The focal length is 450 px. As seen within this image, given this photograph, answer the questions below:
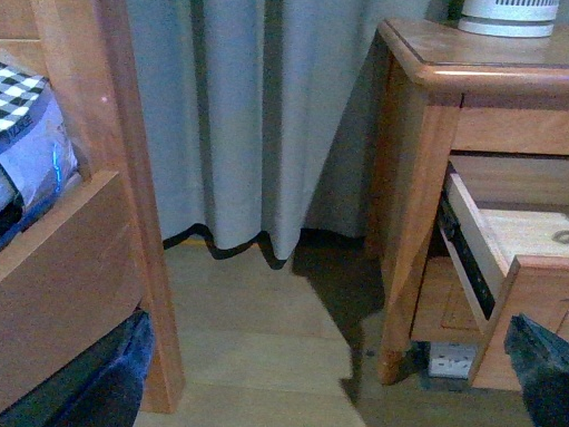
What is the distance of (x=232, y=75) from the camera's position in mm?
776

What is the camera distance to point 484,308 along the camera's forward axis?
0.376 m

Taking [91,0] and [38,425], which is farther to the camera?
[91,0]

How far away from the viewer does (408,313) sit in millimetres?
617

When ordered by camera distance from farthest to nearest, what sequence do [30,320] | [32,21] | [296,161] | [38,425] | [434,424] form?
[296,161] > [434,424] > [32,21] > [30,320] > [38,425]

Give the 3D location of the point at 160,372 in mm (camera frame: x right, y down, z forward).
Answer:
(-170, 220, 602)

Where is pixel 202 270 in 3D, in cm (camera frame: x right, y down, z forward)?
(-17.7, 12.3, 95.6)

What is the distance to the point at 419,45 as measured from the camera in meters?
0.542

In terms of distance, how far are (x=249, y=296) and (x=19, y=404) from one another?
82.5cm

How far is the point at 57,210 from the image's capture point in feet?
1.253

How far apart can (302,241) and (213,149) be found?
1.046ft

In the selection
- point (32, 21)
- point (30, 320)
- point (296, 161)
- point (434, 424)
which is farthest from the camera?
point (296, 161)

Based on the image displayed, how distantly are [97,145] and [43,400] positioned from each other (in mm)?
412

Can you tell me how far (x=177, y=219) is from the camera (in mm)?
949

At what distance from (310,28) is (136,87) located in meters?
0.375

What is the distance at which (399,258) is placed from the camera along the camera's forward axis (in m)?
0.566

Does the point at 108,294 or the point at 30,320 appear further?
the point at 108,294

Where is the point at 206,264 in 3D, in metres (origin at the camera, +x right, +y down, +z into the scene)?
(-0.171, 0.113, 0.972)

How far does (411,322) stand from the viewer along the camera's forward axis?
0.627 metres

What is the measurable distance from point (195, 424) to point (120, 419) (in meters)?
0.624

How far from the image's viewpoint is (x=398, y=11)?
0.759m

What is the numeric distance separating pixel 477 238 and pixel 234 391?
46.3 cm

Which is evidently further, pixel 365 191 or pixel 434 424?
pixel 365 191
